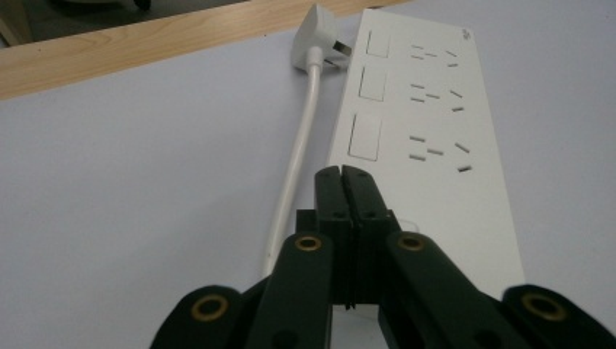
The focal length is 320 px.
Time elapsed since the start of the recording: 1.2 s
What's the depth of the white plug near (317, 38) in this frame in m? Tell me briefly. Answer: Roughly 0.201 metres from the viewpoint.
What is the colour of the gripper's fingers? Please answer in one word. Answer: Black
Report the depth value at pixel (424, 18). Measure in m. Tell me briefly. Answer: The depth is 0.294 metres.
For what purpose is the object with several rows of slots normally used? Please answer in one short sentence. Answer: It is normally used to supply electricity to several devices from a single outlet.
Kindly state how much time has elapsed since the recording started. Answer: 1.2 seconds
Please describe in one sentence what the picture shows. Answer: A black gripper is positioned over a white power strip, with its cord and plug lying beside it on a pale surface with a wooden edge.
